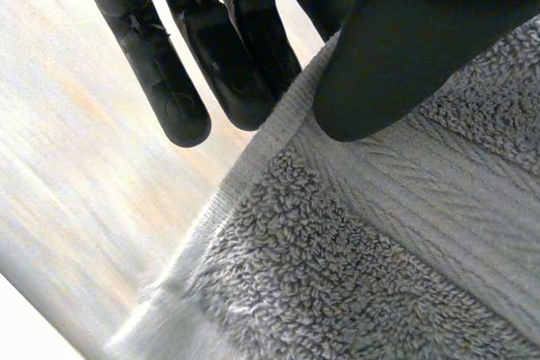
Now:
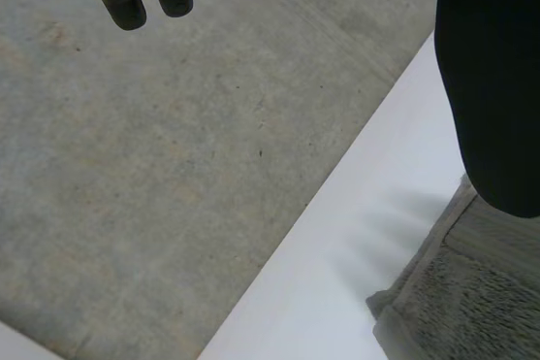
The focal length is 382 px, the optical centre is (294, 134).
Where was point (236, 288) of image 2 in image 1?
out of view
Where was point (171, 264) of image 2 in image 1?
out of view
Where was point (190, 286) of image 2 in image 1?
out of view
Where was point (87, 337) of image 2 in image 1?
out of view
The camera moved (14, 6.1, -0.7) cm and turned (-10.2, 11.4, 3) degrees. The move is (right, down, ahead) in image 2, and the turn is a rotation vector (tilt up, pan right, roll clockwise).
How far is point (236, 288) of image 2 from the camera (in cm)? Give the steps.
Match in image 1: out of view, so can't triangulate
Depth by eye ≈ 52.8 cm
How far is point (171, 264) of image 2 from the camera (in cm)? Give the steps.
Match in image 1: out of view, so can't triangulate
Depth by eye ≈ 51.2 cm
